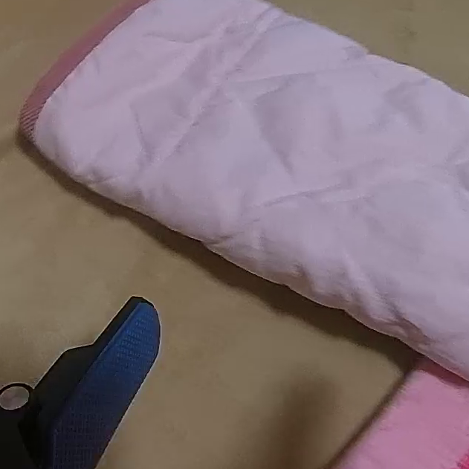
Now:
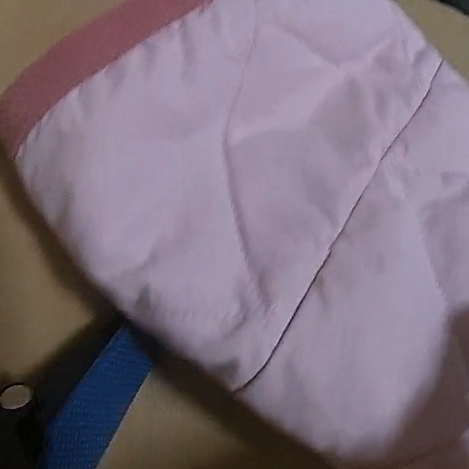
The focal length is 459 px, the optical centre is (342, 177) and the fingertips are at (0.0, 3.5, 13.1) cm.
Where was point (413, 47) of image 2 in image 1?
[254, 13]
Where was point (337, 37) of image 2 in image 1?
[187, 28]
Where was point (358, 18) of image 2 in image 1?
[200, 11]
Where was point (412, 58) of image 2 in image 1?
[253, 20]
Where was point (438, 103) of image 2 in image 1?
[267, 40]
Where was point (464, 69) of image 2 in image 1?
[308, 13]
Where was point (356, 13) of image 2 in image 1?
[198, 9]
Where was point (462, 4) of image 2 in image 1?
out of view
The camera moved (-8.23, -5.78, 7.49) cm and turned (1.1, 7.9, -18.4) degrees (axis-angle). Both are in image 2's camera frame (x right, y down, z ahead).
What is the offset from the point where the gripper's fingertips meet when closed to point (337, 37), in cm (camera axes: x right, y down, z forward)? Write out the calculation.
Match in image 1: (187, 28)
Lens distortion: too large to triangulate
Depth by eye ≈ 14.5 cm
Right of the camera ≈ -0.2 cm
Down from the camera ≈ -4.6 cm
Offset = (right, down, depth) - fingertips = (-0.2, -4.6, 14.5) - (0.0, 3.5, 13.1) = (-0.2, -8.1, 1.4) cm
Between the fingers? no
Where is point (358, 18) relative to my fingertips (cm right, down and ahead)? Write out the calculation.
Match in image 1: (200, 11)
Lens distortion: noticeable, but triangulation still works here
Without the rotation = (200, 11) rotated by (-1.1, -7.9, 18.4) degrees = (192, -34)
Disparity in x = 192 - 358 = -166 px
Pixels from centre = 192 - 342 = -150 px
Depth = (focal length · move right - pixels from centre · move ahead) / disparity = (459 · (-8.23) - (-150) · 7.49) / (-166) = (-3777.57 - (-1123.5)) / (-166) = -2654.07 / (-166) = 16.0 cm
Right of the camera ≈ 0.6 cm
Down from the camera ≈ -5.8 cm
Offset = (right, down, depth) - fingertips = (0.6, -5.8, 16.0) - (0.0, 3.5, 13.1) = (0.6, -9.3, 2.9) cm
Between the fingers? no
